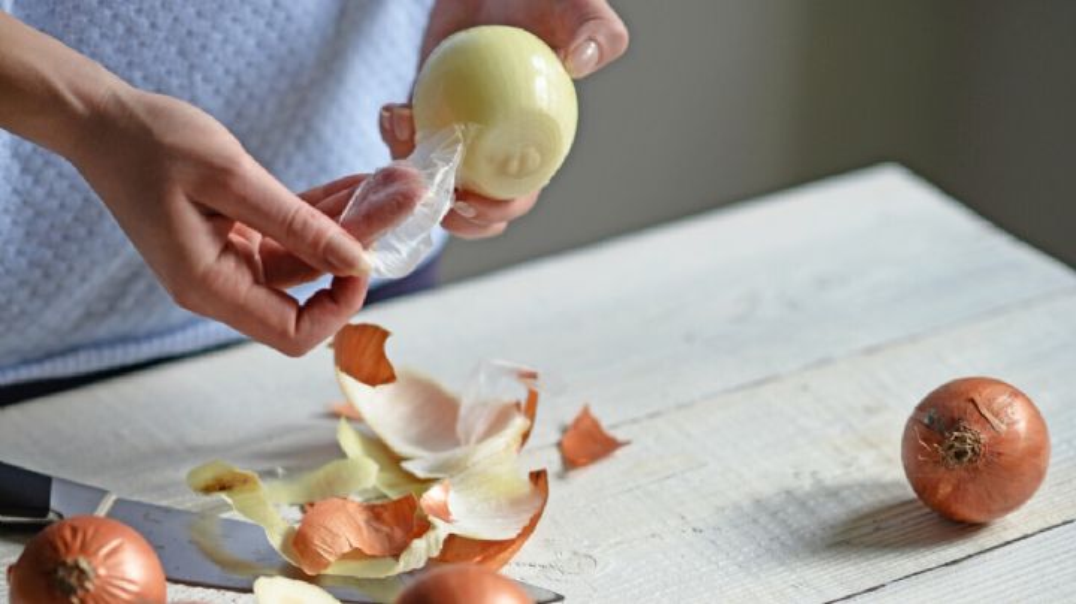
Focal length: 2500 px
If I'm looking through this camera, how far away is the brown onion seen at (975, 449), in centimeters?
109.2 cm.
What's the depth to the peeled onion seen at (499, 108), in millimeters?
1098 mm.
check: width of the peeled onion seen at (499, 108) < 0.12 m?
Yes.
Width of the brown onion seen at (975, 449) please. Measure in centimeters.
6.5 cm.
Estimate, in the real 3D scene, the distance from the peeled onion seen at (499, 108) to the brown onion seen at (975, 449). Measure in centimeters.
25.6 cm.
